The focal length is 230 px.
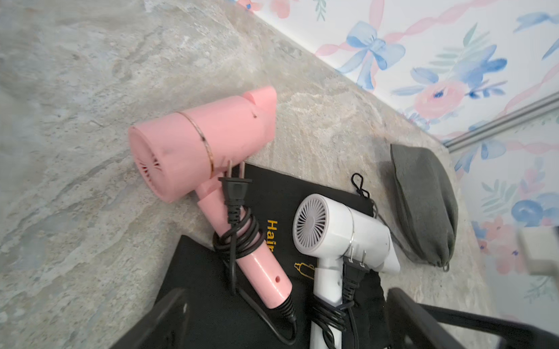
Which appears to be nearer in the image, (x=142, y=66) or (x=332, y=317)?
(x=332, y=317)

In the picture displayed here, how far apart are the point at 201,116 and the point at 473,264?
0.705 m

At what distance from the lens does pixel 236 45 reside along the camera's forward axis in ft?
1.137

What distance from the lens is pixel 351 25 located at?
1.437ft

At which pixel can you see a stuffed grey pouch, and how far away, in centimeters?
(424, 201), 40.7 centimeters

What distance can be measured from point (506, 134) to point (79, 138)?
0.978 meters

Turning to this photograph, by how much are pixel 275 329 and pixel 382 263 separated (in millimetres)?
160

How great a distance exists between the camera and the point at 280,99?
1.183 ft

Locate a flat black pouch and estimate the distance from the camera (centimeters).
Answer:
(200, 313), 20.4 centimeters

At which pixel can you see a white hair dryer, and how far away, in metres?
(343, 232), 0.248 metres

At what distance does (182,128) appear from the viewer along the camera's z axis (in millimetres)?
186

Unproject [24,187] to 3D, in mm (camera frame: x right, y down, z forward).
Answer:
(-191, 9, 176)

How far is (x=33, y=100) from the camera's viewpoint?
0.642ft

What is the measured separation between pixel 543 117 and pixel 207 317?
3.030 ft

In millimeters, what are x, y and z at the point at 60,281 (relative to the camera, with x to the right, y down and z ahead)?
(-159, 73, 171)

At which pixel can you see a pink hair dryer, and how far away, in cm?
(200, 142), 19.1 cm

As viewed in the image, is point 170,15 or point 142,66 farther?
point 170,15

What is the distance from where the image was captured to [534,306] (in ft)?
1.775

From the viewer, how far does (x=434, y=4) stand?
0.402m

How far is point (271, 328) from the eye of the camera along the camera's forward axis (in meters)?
0.214

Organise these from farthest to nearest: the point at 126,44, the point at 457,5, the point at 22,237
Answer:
the point at 457,5
the point at 126,44
the point at 22,237
